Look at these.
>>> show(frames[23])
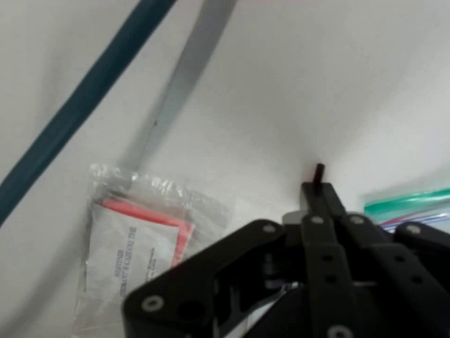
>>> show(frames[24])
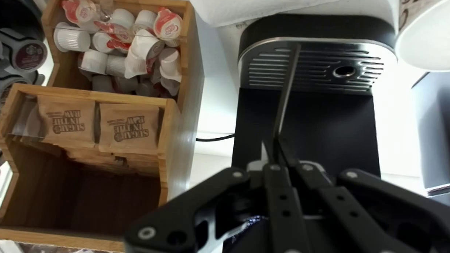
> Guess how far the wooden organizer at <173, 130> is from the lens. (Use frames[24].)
Its depth is about 27.6 centimeters.
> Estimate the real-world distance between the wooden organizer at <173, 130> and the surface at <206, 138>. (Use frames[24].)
50.5 centimeters or so.
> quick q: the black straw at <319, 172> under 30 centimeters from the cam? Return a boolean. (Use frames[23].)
True
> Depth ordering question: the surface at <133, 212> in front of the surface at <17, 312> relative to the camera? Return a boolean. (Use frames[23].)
True
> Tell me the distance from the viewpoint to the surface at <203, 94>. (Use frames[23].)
Roughly 14.9 centimeters from the viewpoint.
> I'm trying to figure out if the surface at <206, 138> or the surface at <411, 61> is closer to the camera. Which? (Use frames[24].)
The surface at <411, 61> is the nearer one.
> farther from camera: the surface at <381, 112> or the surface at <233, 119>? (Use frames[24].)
The surface at <233, 119> is further away.
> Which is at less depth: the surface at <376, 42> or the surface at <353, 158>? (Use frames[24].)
The surface at <376, 42>, it seems.
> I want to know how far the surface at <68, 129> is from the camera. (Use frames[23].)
The camera is 12.2 centimeters from the surface at <68, 129>.
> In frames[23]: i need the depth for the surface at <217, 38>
The surface at <217, 38> sits about 13.8 centimeters away.
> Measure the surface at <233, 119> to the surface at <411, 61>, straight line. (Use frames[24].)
About 45.1 centimeters.
